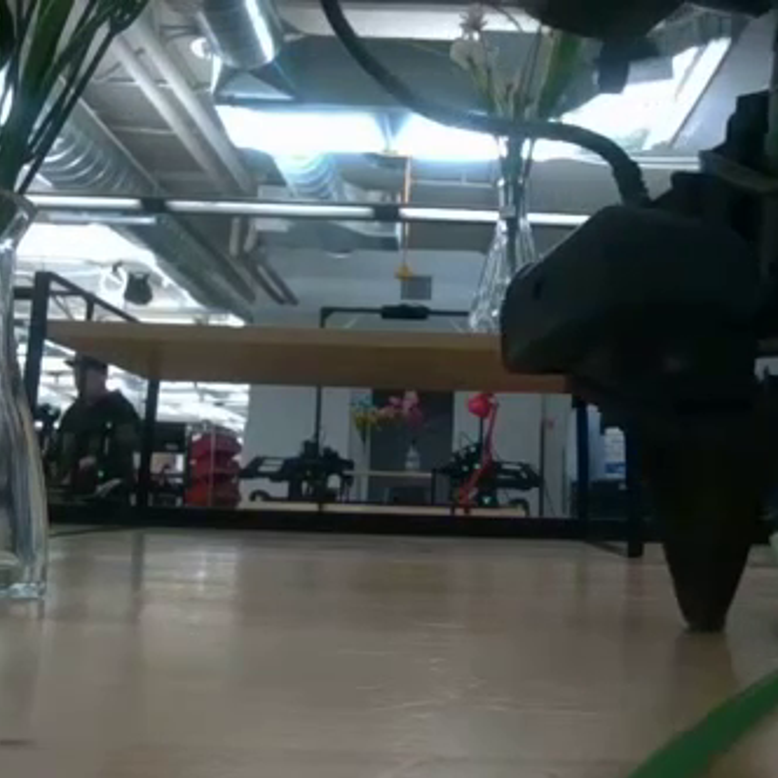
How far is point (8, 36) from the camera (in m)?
0.472
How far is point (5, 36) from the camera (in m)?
0.472
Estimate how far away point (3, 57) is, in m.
0.459
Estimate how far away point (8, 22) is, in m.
0.471
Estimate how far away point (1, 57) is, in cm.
45.9
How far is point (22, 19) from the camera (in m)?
0.469
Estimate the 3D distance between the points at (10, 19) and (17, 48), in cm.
1.8
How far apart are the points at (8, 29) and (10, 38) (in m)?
0.009
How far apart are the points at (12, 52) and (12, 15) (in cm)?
2.3
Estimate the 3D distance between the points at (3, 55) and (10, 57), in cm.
0.5
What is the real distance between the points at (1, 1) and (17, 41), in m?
0.022
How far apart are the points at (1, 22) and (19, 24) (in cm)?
1.2
